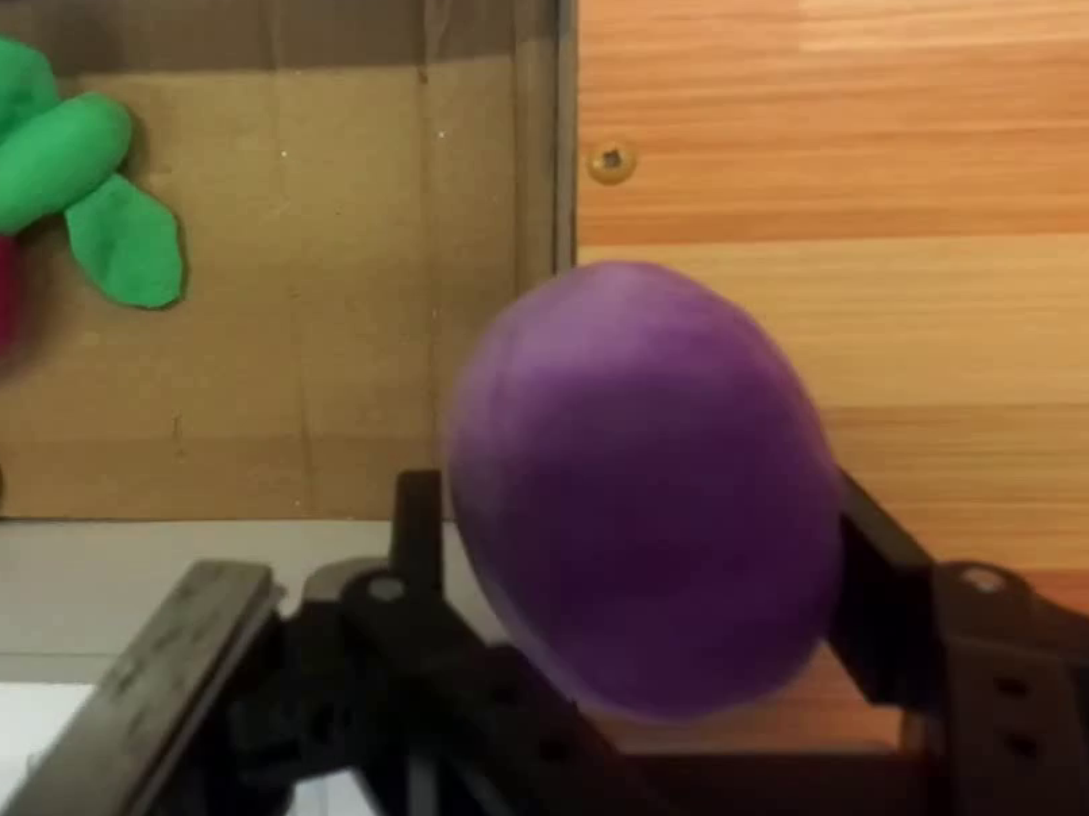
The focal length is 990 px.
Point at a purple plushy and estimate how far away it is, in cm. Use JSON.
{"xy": [642, 469], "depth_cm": 13.9}
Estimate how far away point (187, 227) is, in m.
0.279
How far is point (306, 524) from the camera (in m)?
0.307
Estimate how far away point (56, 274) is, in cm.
28.7
